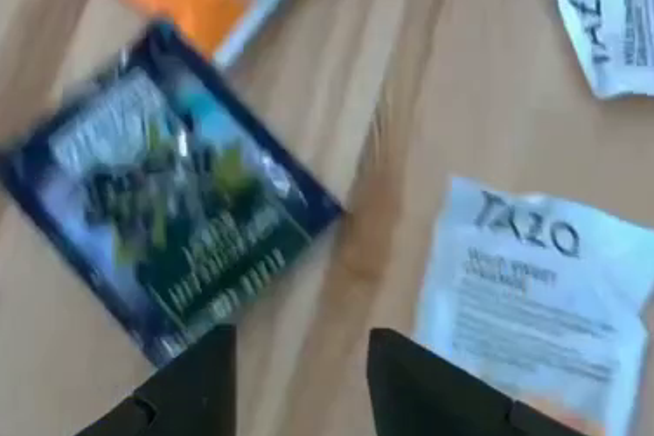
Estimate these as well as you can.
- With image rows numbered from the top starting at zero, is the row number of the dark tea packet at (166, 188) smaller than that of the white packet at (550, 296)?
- Yes.
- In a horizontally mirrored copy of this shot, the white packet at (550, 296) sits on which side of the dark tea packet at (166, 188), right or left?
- Left.
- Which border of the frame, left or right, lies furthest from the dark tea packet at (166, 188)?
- Right.
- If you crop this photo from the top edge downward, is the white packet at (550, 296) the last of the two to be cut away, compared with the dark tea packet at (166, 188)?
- Yes.
